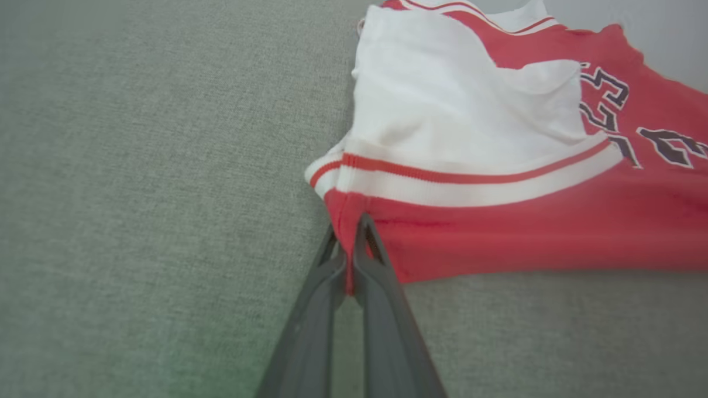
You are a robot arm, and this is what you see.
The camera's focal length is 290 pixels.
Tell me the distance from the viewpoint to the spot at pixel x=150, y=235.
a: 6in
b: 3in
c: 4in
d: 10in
c: 4in

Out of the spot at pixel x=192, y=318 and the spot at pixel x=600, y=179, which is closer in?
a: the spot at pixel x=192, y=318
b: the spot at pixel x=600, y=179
a: the spot at pixel x=192, y=318

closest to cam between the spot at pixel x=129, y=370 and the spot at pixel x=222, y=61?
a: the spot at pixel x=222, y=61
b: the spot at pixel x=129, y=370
b: the spot at pixel x=129, y=370

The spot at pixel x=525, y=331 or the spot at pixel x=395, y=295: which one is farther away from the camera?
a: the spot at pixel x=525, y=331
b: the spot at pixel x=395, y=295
a: the spot at pixel x=525, y=331

